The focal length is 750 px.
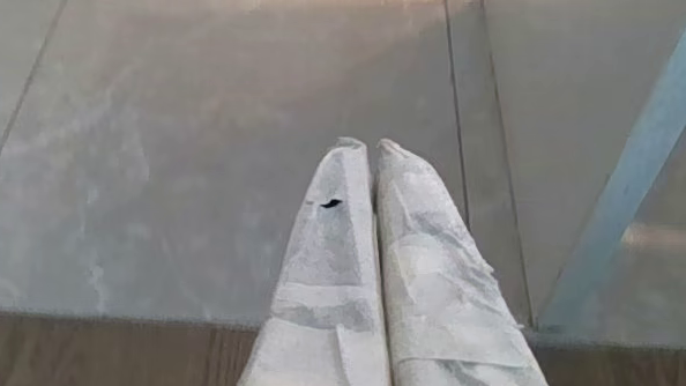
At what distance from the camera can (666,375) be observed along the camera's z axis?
0.842 meters

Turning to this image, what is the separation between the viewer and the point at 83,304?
2.761ft

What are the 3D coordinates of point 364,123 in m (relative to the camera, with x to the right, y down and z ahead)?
(0.026, -0.098, 1.064)

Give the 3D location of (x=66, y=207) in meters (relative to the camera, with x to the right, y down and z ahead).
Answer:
(-0.354, 0.019, 0.933)

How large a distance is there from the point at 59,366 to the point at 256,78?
0.516m

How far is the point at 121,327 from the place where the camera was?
2.716 feet

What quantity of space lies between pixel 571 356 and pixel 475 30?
1.899 feet

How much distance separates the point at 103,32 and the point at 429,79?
20.16 inches

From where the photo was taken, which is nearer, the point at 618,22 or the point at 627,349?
the point at 618,22

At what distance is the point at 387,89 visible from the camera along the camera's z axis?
111.7cm

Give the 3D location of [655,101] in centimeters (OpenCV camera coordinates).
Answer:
(23.9, -7.1, 59.4)

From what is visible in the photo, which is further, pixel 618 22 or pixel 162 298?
pixel 162 298

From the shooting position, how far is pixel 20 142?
3.275 feet

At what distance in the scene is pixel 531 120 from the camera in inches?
36.57

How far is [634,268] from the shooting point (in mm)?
932

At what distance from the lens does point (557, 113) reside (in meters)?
0.825

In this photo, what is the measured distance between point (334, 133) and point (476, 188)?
0.684 feet

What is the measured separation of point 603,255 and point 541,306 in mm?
120

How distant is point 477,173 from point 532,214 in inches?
5.32

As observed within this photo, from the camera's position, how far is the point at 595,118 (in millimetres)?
710
